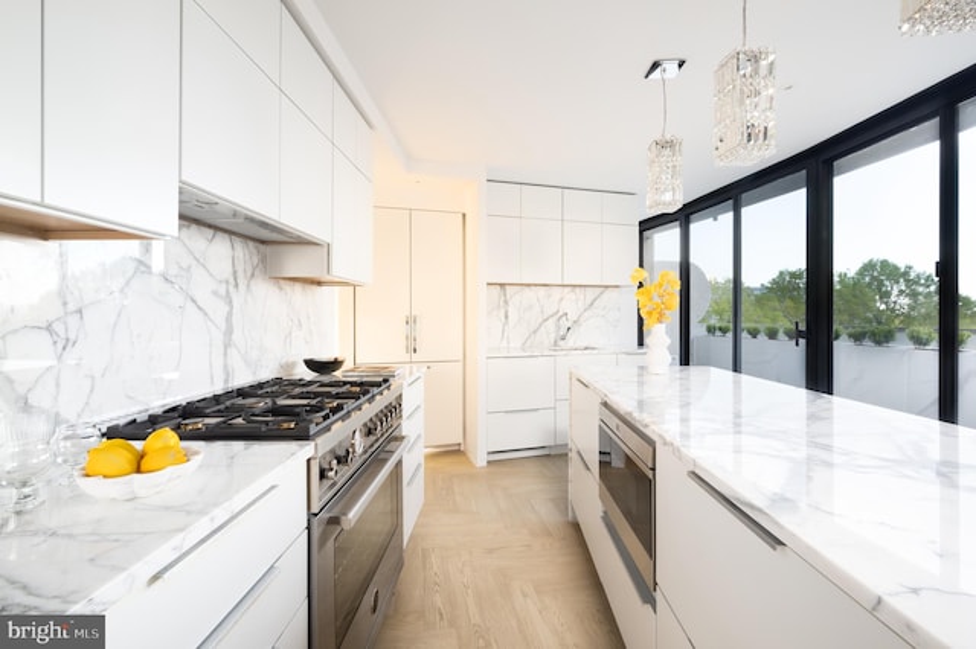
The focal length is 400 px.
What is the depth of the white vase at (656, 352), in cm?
221.7
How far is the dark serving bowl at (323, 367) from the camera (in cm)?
214.6
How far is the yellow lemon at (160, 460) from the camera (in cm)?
78.2
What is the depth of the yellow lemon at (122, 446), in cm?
78.7
